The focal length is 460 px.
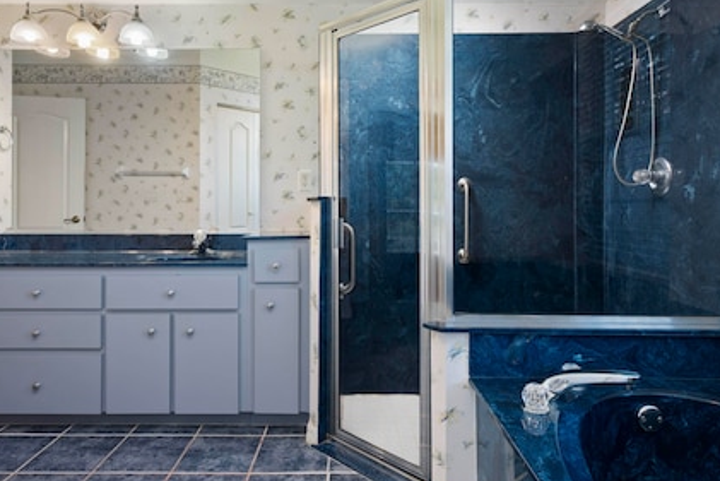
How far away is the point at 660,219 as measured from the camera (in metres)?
2.05

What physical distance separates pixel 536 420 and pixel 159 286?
1717 millimetres

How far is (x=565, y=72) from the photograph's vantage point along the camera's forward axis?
2.43 metres

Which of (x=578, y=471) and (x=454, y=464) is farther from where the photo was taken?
(x=454, y=464)

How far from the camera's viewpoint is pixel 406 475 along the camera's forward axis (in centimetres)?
191

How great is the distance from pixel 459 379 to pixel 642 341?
61 cm

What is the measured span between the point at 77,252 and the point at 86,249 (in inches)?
1.9

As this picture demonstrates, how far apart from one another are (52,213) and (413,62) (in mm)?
2189

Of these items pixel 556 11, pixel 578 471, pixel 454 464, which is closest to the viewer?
pixel 578 471

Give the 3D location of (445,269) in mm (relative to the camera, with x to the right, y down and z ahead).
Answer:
(301, 99, 1727)

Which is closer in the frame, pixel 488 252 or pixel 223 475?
pixel 223 475

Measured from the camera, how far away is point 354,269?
2200 millimetres

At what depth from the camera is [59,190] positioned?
2.52 meters

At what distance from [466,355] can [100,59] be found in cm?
248

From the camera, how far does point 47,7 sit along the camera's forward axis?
7.90 ft

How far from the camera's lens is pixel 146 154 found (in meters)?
2.53

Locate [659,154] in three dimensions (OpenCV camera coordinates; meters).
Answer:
(1.23, -0.36, 2.02)

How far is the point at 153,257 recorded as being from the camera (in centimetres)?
240

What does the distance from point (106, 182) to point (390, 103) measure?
1.68 metres

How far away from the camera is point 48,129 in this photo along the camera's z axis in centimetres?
247

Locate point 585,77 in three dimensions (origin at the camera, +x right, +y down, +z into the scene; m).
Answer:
(1.12, -0.83, 2.39)

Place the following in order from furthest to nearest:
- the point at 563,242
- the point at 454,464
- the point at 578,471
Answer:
the point at 563,242 → the point at 454,464 → the point at 578,471

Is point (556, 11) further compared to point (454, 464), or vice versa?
point (556, 11)
